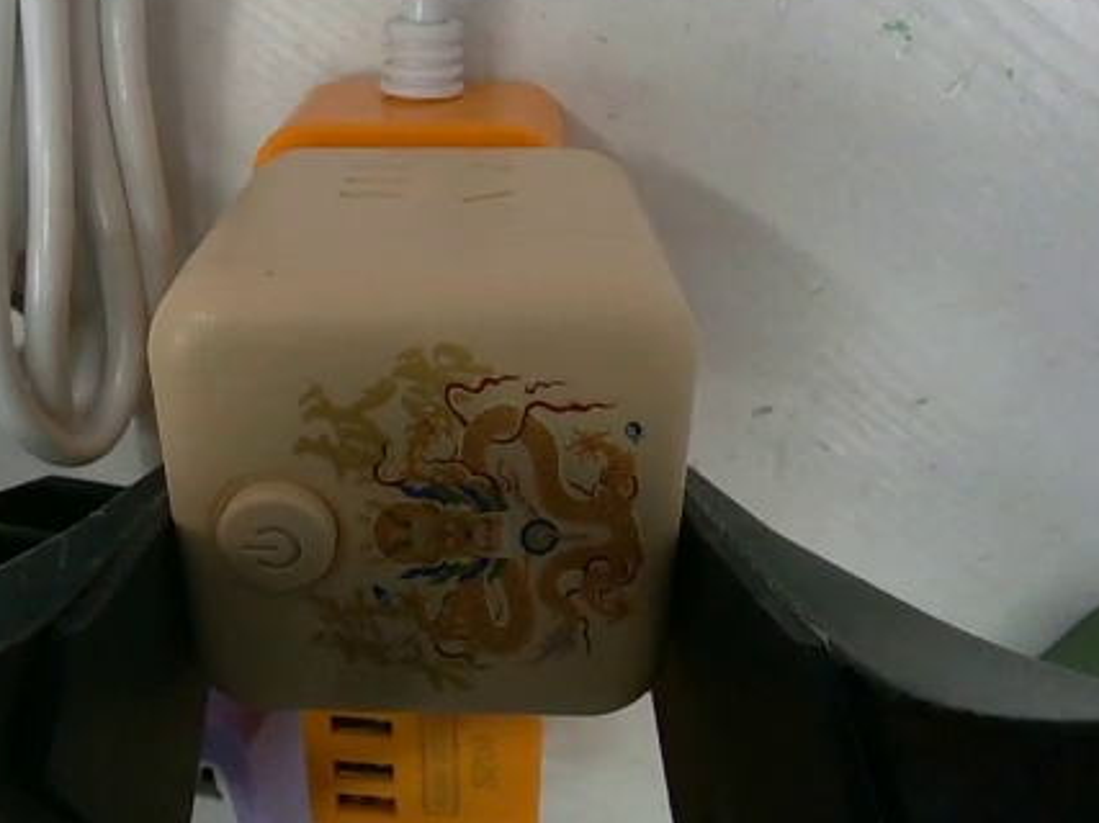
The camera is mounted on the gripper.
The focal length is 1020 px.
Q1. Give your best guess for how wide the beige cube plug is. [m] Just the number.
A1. 0.055

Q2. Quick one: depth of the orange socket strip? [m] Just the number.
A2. 0.156

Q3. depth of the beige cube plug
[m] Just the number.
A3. 0.104

